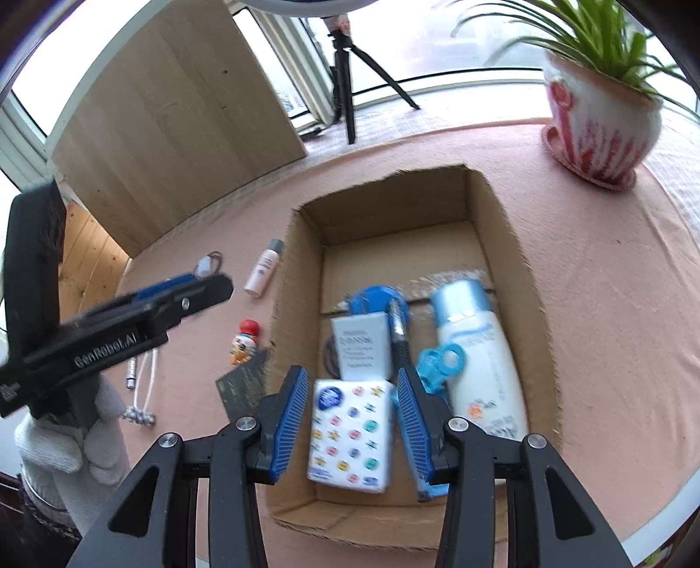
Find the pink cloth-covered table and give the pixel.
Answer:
(612, 280)

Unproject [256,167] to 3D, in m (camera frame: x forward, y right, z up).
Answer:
(0.407, -0.163, 0.236)

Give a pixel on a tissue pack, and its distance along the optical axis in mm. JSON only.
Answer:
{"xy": [350, 433], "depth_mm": 160}

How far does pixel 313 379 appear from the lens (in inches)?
8.26

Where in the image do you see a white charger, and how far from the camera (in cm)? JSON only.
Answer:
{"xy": [361, 344], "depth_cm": 18.3}

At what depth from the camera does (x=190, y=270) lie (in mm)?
379

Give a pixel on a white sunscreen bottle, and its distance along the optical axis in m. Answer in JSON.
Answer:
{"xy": [476, 349], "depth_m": 0.154}

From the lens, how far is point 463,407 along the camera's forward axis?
0.478 ft

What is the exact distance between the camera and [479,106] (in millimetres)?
319

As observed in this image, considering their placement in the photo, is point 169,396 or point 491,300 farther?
point 169,396

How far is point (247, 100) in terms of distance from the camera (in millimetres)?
307

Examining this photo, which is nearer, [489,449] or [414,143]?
[489,449]

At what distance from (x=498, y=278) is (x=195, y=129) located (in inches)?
19.03

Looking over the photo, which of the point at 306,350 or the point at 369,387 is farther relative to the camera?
the point at 306,350

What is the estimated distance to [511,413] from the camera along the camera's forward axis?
12.9cm

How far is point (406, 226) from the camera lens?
0.244 meters

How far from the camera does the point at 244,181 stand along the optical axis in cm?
42.6

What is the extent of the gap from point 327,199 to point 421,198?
0.083 meters

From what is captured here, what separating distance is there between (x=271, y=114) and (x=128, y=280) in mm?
503

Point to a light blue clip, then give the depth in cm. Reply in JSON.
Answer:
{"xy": [438, 358], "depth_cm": 16.0}

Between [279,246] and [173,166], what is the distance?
1.047 feet

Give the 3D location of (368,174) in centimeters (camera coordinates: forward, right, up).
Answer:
(31.8, 2.3, 16.4)

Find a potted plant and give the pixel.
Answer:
(599, 117)
